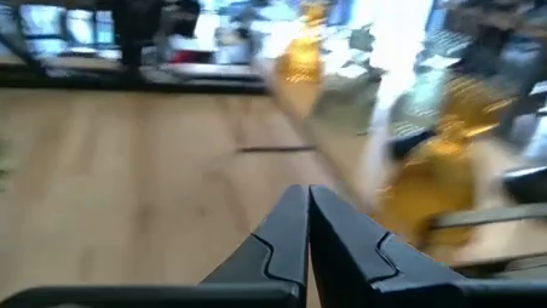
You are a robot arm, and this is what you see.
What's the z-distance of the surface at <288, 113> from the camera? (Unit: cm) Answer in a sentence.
The estimated depth of the surface at <288, 113> from the camera is 40.4 centimetres.
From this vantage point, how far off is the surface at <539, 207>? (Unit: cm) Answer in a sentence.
The camera's distance to the surface at <539, 207> comes out to 23.4 centimetres.
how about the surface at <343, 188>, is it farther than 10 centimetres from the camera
yes
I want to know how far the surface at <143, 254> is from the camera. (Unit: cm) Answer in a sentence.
The camera is separated from the surface at <143, 254> by 39.9 centimetres.
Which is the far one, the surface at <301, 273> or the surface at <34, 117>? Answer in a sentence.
Ranking the surface at <301, 273> and the surface at <34, 117> by depth, the farther comes out as the surface at <34, 117>.
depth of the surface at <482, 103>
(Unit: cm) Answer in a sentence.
The z-distance from the camera to the surface at <482, 103> is 22.5 centimetres.
